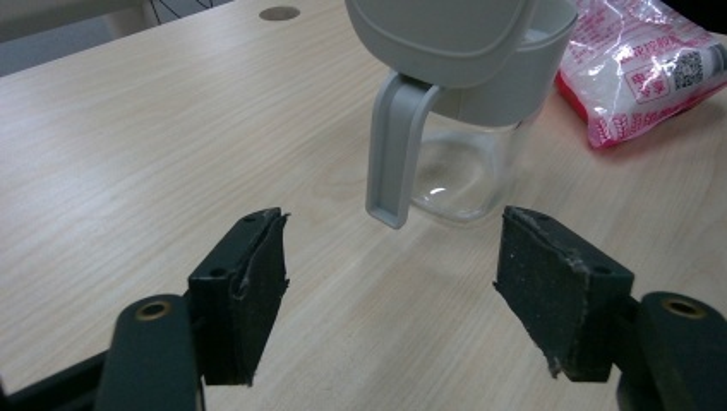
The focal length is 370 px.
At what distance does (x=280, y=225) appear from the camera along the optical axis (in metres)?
0.097

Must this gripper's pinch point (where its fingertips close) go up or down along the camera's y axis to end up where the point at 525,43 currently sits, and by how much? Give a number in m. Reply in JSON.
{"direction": "up", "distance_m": 0.069}

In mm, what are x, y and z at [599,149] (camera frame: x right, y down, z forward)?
(166, -40, 261)

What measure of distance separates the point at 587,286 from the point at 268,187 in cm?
20.1

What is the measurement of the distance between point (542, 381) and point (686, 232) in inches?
5.32

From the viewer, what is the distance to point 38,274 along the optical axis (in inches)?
7.64

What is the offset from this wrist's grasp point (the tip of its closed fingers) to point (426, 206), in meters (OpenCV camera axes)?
(0.027, -0.007, 0.108)

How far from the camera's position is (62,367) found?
162 millimetres

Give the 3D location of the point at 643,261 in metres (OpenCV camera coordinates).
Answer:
(0.150, 0.029, 0.197)

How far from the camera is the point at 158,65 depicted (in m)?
0.357

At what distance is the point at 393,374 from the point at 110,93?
1.091 feet

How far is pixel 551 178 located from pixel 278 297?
20.9cm

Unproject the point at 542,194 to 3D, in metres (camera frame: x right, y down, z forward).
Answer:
(0.112, -0.007, 0.231)

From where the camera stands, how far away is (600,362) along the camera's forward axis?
0.233 ft

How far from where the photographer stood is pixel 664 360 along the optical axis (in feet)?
0.175

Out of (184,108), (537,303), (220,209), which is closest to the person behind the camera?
(537,303)

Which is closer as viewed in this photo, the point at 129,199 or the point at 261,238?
the point at 261,238

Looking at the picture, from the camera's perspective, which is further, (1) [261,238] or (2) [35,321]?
(2) [35,321]

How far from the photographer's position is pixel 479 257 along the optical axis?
0.199m

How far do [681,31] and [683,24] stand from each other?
0.010 meters

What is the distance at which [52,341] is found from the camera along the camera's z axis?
17.0 centimetres

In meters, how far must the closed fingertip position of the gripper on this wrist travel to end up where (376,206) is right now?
0.073

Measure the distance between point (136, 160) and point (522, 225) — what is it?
10.31 inches

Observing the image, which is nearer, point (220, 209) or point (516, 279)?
point (516, 279)

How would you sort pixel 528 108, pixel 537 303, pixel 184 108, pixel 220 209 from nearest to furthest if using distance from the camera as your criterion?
pixel 537 303, pixel 528 108, pixel 220 209, pixel 184 108

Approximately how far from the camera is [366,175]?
245mm

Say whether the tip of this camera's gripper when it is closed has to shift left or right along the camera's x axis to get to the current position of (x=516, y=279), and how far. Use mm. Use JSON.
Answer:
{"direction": "right", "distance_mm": 29}
